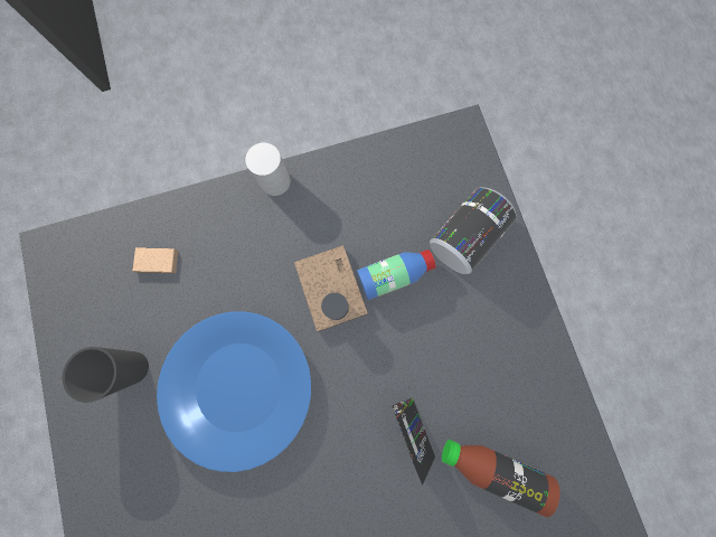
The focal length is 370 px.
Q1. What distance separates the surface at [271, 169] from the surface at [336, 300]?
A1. 20.2 cm

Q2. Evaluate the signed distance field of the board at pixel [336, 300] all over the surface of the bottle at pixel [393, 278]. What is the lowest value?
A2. 0.6 cm

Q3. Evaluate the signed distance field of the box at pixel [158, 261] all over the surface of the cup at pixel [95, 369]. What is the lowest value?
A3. 11.6 cm

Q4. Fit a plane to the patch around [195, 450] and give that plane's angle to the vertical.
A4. 65 degrees

